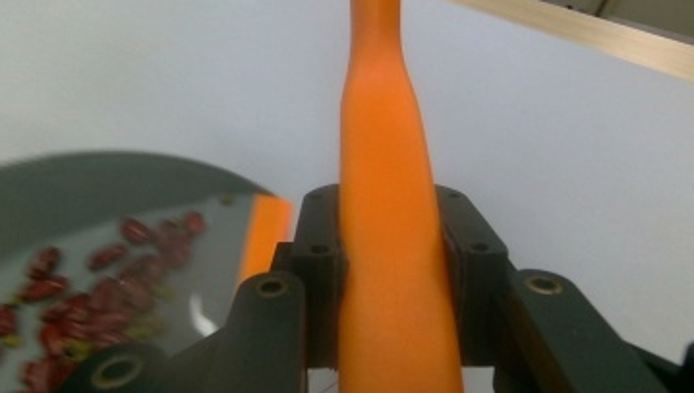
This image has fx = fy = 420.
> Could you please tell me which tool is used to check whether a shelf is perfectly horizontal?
A spirit level
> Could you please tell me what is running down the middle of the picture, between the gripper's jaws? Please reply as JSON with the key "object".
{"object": "a smooth orange handle-like object"}
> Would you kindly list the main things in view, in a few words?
Orange handle-like object, dark gripper jaws, round grey dish, small dark red pieces, white surface
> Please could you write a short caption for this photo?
Gripper at work above a white surface
> Tell me which of point (132, 103) and point (374, 173) sits nearer to the lens.
point (374, 173)
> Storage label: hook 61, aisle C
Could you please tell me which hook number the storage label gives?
Hook 61
> At what distance from the camera does the point at (389, 254) appear in millimeters? No need to be exact.
88
